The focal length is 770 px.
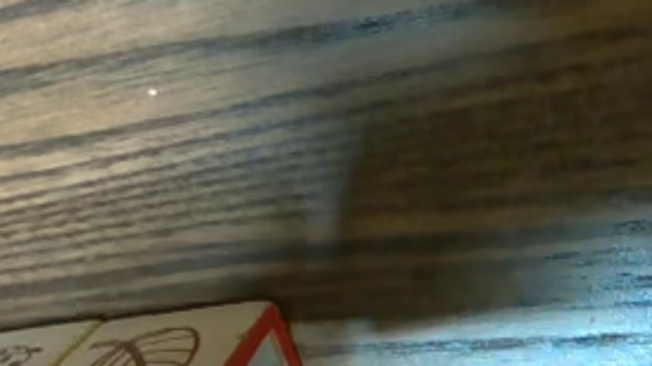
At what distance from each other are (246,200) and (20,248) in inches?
1.64

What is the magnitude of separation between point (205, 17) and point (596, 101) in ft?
0.160

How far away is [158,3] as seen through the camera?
0.100m

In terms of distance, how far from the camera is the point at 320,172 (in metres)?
0.103

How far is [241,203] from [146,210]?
0.61 inches

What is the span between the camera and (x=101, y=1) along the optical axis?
102 mm

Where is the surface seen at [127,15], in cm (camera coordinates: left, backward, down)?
(2.7, -10.2, -2.2)

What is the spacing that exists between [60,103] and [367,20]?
4.7cm

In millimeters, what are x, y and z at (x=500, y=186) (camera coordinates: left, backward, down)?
(-22, -97, 0)

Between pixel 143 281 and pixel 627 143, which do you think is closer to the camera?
pixel 627 143

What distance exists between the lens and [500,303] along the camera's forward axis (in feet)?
0.336

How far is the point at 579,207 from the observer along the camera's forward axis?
3.74 inches

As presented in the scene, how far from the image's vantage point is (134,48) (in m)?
0.104

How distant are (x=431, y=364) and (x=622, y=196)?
35mm

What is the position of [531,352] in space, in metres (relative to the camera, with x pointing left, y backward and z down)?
(-0.027, -0.104, 0.023)

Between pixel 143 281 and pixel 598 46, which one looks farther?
pixel 143 281

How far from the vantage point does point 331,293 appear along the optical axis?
0.109 metres

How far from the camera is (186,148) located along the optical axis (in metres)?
0.107

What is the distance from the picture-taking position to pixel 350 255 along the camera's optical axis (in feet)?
0.348
